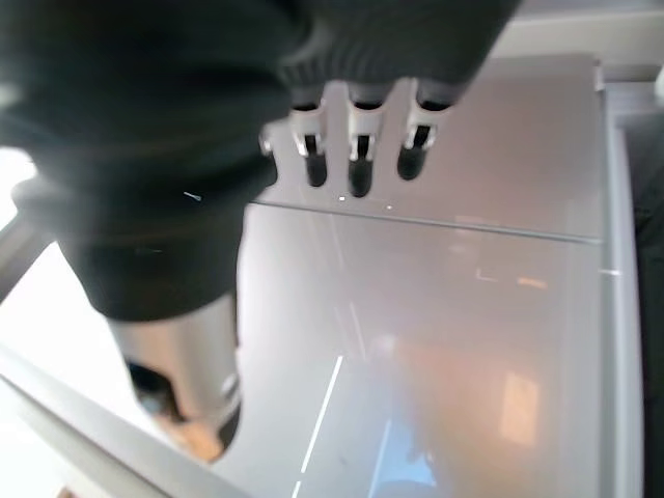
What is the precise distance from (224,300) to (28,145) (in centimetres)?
4.4

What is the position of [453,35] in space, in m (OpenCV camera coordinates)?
(0.027, -0.045, 0.065)

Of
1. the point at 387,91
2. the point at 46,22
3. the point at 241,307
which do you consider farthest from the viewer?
the point at 241,307

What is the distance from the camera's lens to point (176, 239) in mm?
62

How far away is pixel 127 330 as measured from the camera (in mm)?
70

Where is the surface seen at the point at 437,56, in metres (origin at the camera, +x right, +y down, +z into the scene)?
(0.025, -0.043, 0.069)

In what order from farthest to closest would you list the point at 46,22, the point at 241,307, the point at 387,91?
the point at 241,307
the point at 387,91
the point at 46,22

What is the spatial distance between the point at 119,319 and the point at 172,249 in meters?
0.021

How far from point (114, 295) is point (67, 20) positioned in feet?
0.151

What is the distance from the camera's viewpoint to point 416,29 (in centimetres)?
6.2

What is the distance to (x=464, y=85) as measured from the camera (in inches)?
3.60

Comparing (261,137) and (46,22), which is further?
(261,137)

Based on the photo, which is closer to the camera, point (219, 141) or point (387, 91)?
point (219, 141)

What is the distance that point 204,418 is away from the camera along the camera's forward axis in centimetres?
8.4

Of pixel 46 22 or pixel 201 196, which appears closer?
pixel 46 22

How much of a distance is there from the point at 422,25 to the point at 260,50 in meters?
0.033

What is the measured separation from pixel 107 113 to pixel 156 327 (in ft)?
0.139

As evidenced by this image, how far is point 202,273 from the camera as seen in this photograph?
6.9 centimetres

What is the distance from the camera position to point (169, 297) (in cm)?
6.8

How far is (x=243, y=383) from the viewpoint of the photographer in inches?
17.76

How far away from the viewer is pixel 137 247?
0.061m

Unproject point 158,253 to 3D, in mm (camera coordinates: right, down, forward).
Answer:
(-30, -2, 63)
